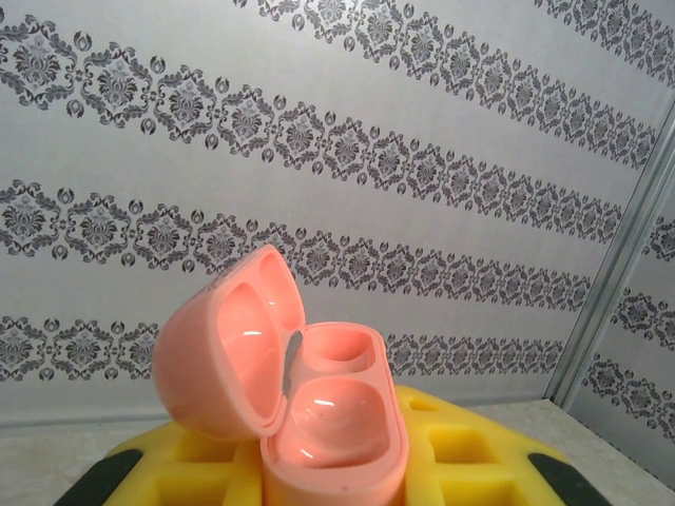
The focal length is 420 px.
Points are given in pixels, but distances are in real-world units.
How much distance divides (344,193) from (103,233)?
26.2cm

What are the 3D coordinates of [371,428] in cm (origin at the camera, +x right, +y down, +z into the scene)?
(0.7, 2.9, 6.9)

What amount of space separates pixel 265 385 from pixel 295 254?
0.431 metres

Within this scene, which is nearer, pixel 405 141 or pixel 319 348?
pixel 319 348

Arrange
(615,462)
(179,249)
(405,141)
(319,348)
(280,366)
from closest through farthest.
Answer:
(280,366), (319,348), (179,249), (405,141), (615,462)

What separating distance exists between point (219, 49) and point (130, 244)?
0.211m

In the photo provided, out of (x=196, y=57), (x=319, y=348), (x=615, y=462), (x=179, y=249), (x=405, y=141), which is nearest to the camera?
(x=319, y=348)

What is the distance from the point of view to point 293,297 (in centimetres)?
10.3

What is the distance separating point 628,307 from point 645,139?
290 millimetres

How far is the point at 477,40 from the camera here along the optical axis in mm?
503

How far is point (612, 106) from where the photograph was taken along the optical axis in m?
0.635

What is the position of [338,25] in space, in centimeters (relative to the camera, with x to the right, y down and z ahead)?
(0.8, -24.1, 43.1)

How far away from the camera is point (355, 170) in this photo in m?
0.494

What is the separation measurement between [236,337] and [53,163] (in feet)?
1.289

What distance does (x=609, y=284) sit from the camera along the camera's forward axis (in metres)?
0.749

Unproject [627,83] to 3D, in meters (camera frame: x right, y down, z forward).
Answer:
(0.457, -0.266, 0.632)

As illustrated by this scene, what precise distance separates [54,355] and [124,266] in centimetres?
11.7

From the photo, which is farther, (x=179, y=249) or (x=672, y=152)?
(x=672, y=152)

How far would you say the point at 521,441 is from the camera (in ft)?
0.216

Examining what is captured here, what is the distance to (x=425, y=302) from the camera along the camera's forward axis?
60.9 centimetres

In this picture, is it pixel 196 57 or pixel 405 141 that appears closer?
pixel 196 57

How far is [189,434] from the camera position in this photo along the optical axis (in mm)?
70

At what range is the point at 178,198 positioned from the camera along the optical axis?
16.63 inches
